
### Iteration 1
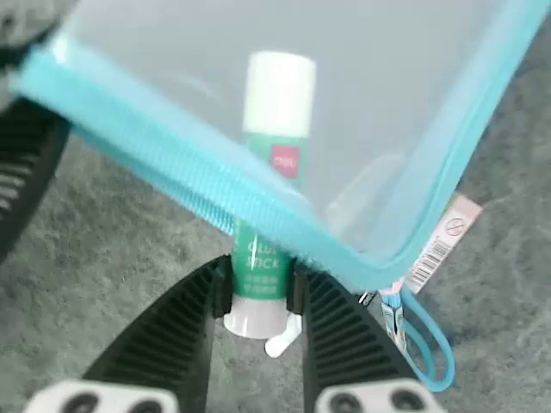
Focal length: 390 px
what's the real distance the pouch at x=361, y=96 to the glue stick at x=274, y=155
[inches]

4.0

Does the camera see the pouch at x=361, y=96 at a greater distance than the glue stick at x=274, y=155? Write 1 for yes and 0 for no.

1

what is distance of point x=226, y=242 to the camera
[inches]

8.6

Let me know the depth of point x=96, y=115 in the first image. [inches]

3.7

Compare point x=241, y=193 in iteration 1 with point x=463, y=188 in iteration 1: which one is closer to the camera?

point x=241, y=193 in iteration 1


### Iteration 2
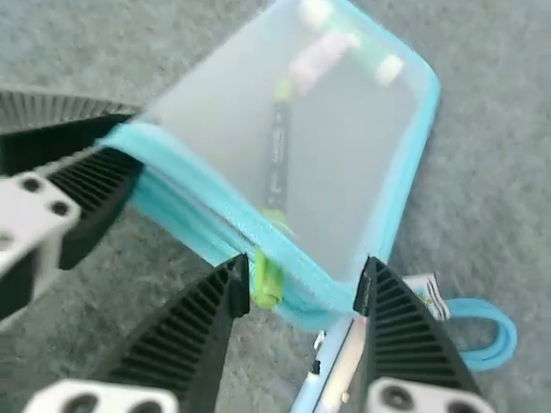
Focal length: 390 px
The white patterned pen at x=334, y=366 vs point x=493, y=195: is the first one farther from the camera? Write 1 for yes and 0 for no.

0

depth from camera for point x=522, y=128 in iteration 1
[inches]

8.1


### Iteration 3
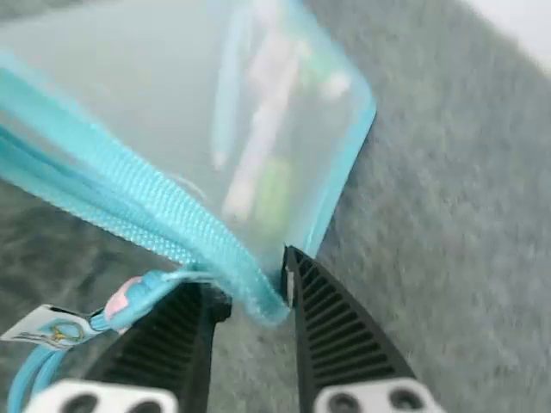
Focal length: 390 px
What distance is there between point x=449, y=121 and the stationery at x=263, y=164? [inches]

6.0

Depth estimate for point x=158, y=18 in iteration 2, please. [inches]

10.6

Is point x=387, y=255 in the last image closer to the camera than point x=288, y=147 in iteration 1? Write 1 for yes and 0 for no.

0

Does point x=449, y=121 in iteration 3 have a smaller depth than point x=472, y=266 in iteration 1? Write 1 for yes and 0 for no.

0

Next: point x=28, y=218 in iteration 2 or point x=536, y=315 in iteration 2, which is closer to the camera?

point x=28, y=218 in iteration 2

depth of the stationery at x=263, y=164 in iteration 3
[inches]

8.5

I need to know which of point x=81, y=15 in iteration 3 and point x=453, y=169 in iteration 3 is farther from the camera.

point x=453, y=169 in iteration 3

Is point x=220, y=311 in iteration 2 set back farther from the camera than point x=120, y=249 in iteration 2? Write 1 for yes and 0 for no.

0

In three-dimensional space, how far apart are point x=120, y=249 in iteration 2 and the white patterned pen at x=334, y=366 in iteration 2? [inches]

5.7

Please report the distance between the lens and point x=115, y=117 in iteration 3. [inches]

8.2

